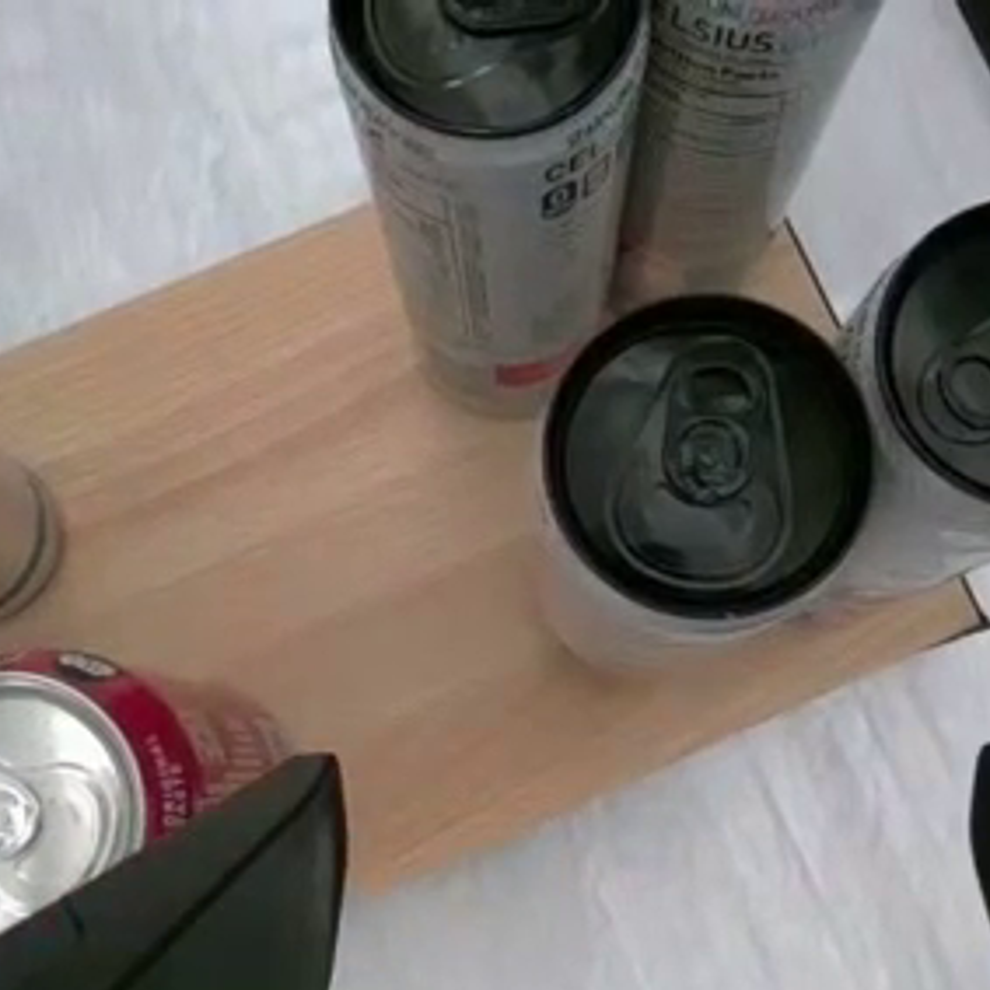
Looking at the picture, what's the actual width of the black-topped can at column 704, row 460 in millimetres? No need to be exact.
52

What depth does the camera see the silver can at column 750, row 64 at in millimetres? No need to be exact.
223

